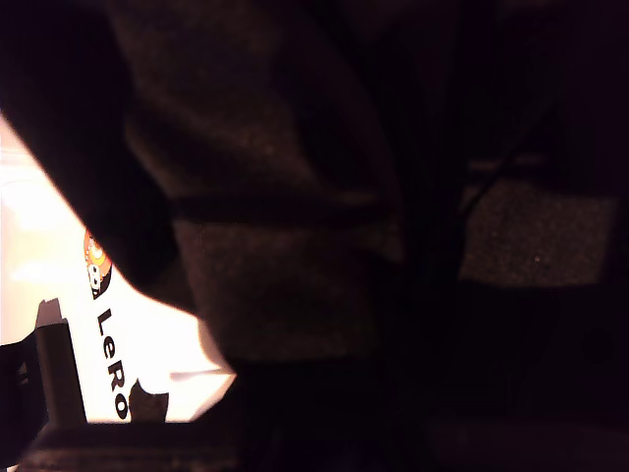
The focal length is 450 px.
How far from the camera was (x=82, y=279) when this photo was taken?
12.17 inches

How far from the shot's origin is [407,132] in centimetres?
20.7

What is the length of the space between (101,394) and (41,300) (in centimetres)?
11.8

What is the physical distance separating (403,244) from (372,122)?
0.193 feet

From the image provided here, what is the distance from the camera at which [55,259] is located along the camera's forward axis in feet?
1.11

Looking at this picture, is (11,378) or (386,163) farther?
(11,378)

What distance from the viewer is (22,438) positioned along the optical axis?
0.30 m

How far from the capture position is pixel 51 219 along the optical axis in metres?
0.34

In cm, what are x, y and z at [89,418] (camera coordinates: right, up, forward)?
(-15.2, -12.1, 29.7)

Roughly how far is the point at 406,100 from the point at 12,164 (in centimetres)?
36.6

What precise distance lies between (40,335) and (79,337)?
0.089ft

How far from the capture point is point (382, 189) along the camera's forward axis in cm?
20.5

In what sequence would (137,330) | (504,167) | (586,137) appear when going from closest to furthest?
(586,137)
(504,167)
(137,330)

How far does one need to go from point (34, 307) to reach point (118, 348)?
142mm

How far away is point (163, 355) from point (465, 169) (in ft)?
0.60

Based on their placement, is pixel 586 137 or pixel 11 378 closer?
pixel 586 137

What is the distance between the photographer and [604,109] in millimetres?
119

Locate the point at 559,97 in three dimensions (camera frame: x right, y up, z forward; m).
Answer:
(0.067, 0.039, 0.126)

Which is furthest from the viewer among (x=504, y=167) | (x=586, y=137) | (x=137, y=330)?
(x=137, y=330)

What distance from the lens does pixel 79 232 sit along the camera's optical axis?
1.018 ft

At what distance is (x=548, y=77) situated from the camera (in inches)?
5.00

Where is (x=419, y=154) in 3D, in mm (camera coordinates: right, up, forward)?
(46, 38, 207)
